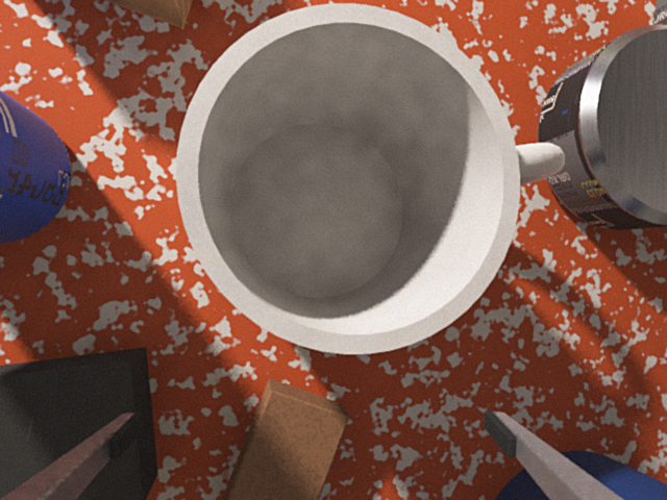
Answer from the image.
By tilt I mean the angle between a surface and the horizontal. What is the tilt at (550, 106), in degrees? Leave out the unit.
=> 90
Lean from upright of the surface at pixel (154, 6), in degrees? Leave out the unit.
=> 0
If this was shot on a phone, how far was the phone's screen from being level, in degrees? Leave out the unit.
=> 10
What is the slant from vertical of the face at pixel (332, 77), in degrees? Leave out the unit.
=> 2
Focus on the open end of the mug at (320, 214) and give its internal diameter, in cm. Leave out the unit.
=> 8.0
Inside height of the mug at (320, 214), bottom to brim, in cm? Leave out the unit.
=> 7.2
